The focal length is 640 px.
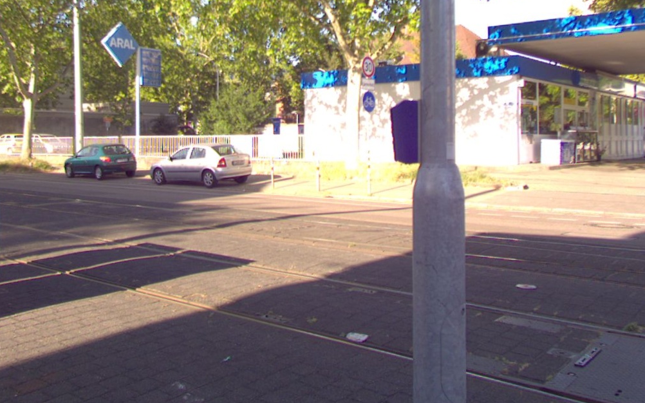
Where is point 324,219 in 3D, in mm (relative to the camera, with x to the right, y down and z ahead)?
(15, 282, 11066)

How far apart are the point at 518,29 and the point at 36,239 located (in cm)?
1874

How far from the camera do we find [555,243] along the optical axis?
871cm

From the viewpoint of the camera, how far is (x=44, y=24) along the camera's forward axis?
30.8 metres

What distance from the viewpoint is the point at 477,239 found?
8878 mm

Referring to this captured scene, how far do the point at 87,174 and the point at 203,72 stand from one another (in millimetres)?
33060

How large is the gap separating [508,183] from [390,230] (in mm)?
9535

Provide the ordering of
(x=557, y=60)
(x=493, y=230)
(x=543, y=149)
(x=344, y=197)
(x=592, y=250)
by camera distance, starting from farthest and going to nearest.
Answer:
(x=557, y=60) → (x=543, y=149) → (x=344, y=197) → (x=493, y=230) → (x=592, y=250)

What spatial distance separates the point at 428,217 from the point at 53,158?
28318 mm

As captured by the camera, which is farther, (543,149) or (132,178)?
(132,178)

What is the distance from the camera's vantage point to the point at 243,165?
21.4 m

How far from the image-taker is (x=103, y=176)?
24.9 meters

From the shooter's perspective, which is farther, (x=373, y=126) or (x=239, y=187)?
(x=373, y=126)

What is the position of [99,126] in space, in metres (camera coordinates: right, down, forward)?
(-18.40, -5.92, 51.31)

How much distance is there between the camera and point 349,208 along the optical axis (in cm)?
1419

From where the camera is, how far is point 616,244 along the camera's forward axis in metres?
8.53

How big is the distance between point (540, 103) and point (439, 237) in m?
18.1

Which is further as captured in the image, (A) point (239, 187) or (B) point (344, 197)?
(A) point (239, 187)

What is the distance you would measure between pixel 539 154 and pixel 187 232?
18.9 meters

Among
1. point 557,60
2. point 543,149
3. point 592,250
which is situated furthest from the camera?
point 557,60

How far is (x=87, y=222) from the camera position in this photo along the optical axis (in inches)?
411

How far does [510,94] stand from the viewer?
23.3 meters

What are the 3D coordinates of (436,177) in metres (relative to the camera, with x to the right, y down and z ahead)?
(3.38, -0.73, 19.58)
